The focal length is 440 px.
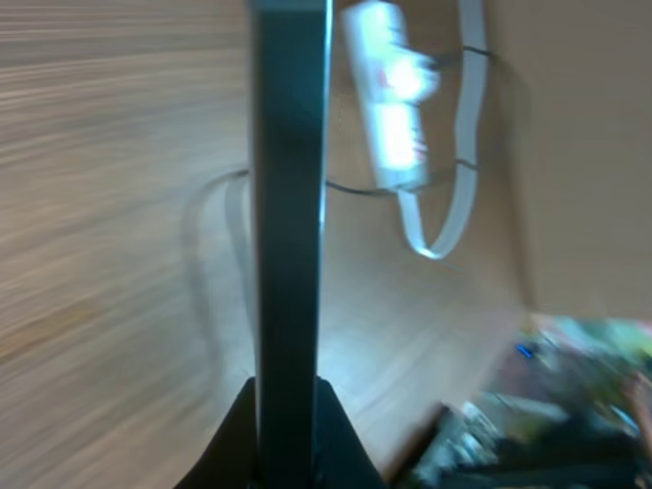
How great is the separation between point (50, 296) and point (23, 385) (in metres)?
0.05

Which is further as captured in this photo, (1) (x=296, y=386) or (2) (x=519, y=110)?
(2) (x=519, y=110)

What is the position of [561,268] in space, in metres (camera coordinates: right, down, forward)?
(0.436, 0.044, 0.854)

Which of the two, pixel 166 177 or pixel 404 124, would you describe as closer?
pixel 166 177

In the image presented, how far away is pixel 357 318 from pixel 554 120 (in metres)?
0.53

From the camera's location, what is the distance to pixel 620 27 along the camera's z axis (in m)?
0.67

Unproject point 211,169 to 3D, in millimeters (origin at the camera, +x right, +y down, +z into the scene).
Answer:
(-91, -59, 342)

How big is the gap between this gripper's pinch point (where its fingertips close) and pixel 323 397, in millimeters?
16

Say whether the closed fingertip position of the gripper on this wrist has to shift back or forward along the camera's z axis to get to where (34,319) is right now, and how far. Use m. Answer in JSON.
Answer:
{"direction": "forward", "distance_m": 0.154}

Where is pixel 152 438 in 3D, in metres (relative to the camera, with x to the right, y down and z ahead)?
(-0.125, 0.140, 0.307)

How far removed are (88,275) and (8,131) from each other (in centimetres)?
9.7

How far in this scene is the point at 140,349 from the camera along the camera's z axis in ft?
0.98

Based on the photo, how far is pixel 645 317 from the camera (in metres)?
0.80

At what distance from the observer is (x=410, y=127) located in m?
0.51

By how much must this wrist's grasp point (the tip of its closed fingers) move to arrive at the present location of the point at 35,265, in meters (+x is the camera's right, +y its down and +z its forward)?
(-0.165, -0.021, 0.155)

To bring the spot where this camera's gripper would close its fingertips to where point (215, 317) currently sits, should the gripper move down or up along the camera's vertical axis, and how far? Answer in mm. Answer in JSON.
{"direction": "down", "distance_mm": 24}

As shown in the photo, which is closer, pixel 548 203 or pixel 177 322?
pixel 177 322

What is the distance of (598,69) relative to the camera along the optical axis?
2.318 ft

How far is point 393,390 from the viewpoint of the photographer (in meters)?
0.54

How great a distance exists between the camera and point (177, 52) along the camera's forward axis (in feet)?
1.05

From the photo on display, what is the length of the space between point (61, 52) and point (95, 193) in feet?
0.29

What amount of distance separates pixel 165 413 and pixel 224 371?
57 millimetres

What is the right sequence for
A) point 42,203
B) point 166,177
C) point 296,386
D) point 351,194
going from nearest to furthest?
point 296,386 < point 42,203 < point 166,177 < point 351,194

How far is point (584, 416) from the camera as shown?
1821 mm

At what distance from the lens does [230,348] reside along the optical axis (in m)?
0.36

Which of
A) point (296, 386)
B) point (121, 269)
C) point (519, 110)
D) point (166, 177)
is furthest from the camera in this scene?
point (519, 110)

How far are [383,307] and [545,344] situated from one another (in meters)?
2.10
